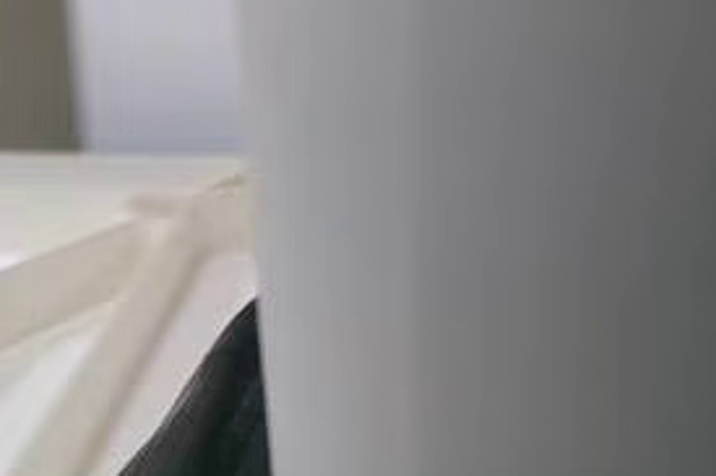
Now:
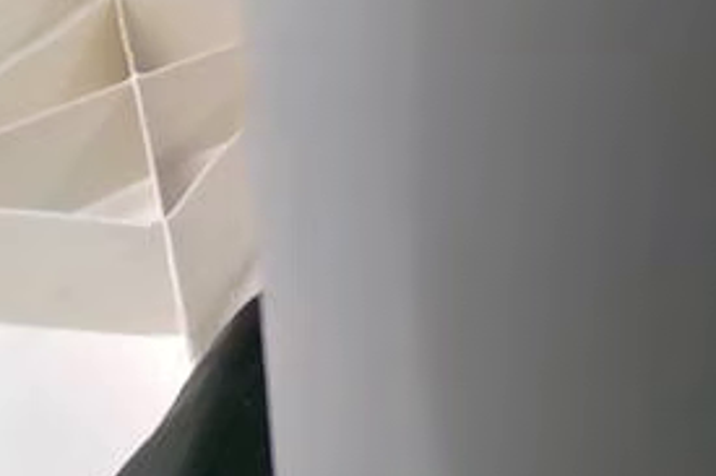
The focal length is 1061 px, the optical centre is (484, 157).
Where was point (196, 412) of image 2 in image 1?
on the gripper
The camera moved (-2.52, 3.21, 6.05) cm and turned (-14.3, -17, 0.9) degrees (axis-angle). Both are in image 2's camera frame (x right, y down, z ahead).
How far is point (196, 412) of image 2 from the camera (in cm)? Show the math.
In image 1: it moves with the camera, so can't triangulate
Estimated depth ≈ 7.1 cm
